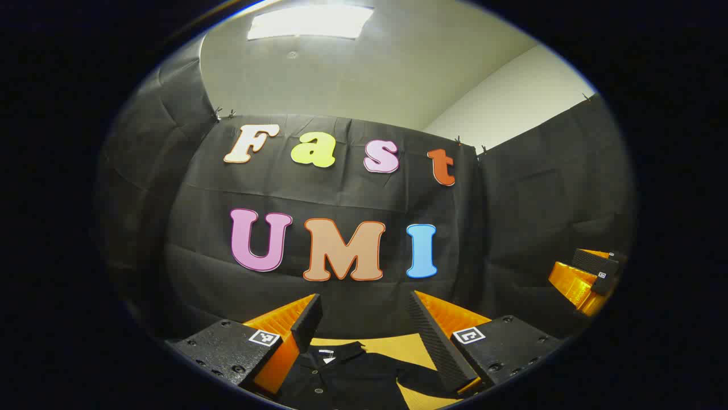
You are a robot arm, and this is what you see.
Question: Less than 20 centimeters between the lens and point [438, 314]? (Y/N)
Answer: Y

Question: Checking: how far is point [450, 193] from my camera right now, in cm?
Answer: 85.8

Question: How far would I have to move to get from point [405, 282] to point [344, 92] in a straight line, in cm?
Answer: 203.1

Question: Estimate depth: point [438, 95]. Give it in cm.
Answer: 148.0

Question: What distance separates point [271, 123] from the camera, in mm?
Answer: 846

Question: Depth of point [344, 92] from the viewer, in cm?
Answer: 159.4

